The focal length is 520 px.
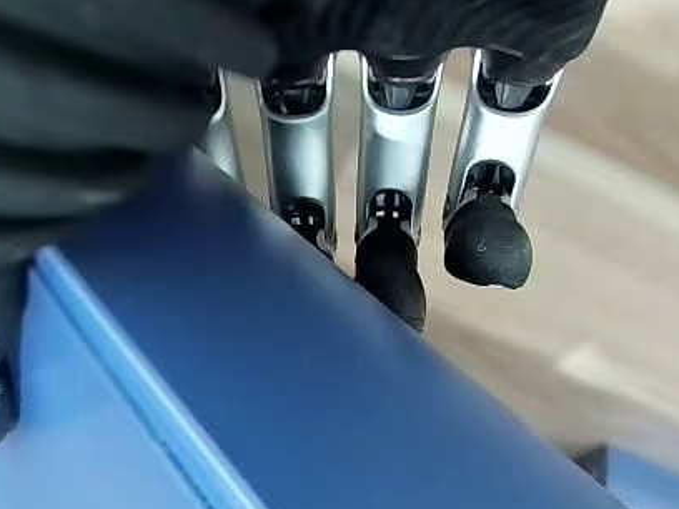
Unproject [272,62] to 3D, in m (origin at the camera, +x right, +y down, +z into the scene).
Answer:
(-0.009, -0.026, 0.074)

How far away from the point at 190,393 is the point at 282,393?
0.043ft

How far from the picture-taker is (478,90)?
5.05 inches

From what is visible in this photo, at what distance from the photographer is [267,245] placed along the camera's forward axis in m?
0.095

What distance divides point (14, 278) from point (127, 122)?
34mm

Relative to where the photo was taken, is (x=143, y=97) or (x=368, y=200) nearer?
(x=143, y=97)

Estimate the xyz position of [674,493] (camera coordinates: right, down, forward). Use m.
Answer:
(0.189, 0.136, 0.309)

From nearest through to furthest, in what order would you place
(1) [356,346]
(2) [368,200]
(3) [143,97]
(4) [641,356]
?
1. (3) [143,97]
2. (1) [356,346]
3. (2) [368,200]
4. (4) [641,356]

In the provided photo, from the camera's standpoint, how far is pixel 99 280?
0.251 feet

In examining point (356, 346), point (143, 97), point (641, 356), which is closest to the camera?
point (143, 97)

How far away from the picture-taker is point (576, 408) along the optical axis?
325 mm

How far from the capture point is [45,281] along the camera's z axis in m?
0.078

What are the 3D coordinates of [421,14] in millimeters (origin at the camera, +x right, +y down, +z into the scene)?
(11, -34, 81)

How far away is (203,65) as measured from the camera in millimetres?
67

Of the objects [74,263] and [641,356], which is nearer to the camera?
[74,263]

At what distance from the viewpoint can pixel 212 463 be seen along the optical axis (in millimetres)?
61

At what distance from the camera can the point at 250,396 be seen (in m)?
0.071

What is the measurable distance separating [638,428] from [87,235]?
338 mm

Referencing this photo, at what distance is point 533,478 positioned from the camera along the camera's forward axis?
83 mm

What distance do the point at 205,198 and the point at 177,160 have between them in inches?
0.45

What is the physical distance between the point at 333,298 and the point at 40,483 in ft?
0.225

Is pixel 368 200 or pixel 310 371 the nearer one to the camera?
pixel 310 371

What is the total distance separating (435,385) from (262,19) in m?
0.061
